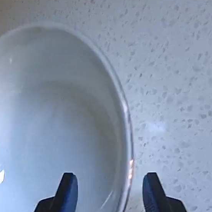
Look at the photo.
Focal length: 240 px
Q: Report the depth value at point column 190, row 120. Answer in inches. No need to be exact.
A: Around 6 in.
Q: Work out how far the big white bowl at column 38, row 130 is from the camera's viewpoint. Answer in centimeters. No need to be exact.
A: Around 19 cm.
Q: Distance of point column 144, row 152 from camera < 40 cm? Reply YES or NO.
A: YES.
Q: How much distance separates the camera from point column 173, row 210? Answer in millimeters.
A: Around 81 mm.
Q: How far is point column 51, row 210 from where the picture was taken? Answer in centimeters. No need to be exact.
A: Around 8 cm.
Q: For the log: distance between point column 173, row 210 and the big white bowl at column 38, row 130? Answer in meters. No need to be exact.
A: Around 0.14 m.
